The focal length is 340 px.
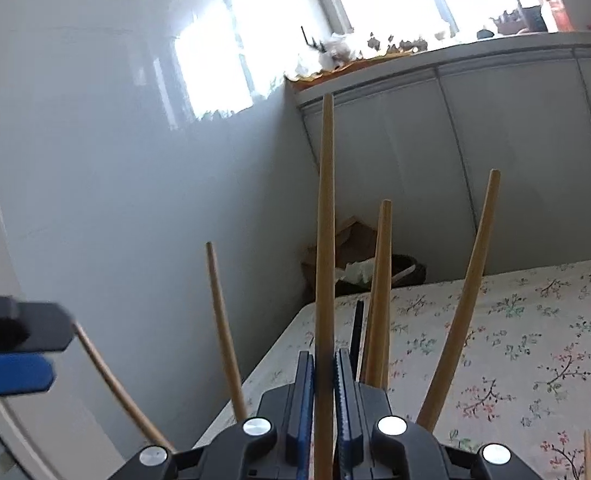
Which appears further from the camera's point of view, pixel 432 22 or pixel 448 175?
pixel 432 22

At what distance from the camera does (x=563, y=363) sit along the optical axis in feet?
0.747

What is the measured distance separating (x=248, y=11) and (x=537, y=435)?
1051 mm

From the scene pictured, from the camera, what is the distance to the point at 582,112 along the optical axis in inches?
22.50

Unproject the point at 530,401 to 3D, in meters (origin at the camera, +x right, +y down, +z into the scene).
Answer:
(0.199, 0.133, 0.210)

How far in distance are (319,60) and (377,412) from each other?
132.5cm

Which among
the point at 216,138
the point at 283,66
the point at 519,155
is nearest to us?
the point at 216,138

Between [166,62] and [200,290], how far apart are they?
40.9 centimetres

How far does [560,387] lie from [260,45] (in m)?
0.950

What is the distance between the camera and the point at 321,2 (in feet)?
4.575

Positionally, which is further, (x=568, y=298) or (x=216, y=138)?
(x=216, y=138)

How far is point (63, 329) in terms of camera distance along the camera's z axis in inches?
3.66

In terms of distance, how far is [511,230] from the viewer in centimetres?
74.8

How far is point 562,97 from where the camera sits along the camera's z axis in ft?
1.929

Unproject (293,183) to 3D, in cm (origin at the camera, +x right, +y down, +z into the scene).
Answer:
(-0.7, -13.9, 82.6)

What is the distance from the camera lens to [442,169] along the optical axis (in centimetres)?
79.7

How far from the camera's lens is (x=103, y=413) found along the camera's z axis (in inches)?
12.36

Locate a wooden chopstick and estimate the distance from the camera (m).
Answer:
(326, 246), 0.131 m
